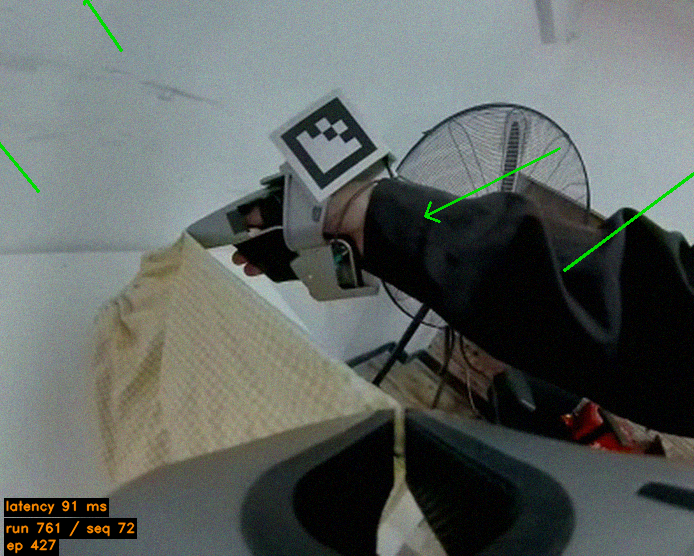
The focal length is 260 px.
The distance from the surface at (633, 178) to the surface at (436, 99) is one thousand two hundred nineteen millimetres.
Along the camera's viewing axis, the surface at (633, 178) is eight hundred seventy-six millimetres out.
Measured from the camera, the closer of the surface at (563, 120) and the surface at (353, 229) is the surface at (353, 229).
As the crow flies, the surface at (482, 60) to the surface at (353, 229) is one thousand ninety-three millimetres.
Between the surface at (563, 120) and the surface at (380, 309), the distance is one thousand four hundred seventy-one millimetres.
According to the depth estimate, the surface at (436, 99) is seven hundred sixty-seven millimetres from the camera.
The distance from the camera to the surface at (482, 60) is seven hundred sixty-nine millimetres.
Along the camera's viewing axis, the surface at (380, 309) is one thousand two hundred eighty-two millimetres out.
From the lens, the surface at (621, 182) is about nine hundred twenty-four millimetres away.
